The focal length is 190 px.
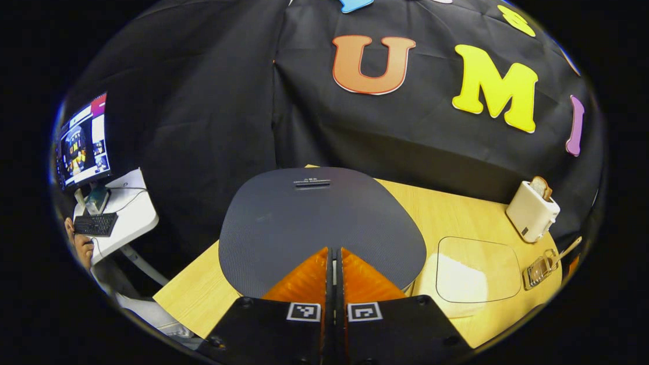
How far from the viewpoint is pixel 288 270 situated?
0.419 feet

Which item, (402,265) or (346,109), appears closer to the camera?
(402,265)

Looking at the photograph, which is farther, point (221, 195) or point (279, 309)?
point (221, 195)

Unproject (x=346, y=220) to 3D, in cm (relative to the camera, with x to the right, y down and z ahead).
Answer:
(2.2, 4.4, 18.4)

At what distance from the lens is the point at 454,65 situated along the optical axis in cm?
35.3

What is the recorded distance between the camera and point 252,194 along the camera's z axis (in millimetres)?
218

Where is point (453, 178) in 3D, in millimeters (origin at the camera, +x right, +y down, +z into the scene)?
(462, -12, 546)

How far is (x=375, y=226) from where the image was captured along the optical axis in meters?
0.175

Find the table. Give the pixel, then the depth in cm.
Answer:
[432, 208], 49.8 cm

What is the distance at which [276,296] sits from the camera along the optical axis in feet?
0.267

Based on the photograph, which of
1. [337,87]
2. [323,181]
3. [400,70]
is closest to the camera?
[323,181]

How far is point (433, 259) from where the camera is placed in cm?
32.5

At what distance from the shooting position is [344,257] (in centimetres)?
13.2

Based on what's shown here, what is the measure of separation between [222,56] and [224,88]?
172 millimetres

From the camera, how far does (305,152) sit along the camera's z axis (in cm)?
78.8

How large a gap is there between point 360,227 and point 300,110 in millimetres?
668

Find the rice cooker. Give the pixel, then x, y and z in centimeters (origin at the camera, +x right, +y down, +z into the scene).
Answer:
(321, 226), at (-0.3, 4.9, 17.7)

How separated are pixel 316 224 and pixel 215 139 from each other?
72.0 centimetres

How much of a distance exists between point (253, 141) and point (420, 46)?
2.608ft

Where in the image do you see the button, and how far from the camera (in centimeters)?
(311,184), 24.3 centimeters
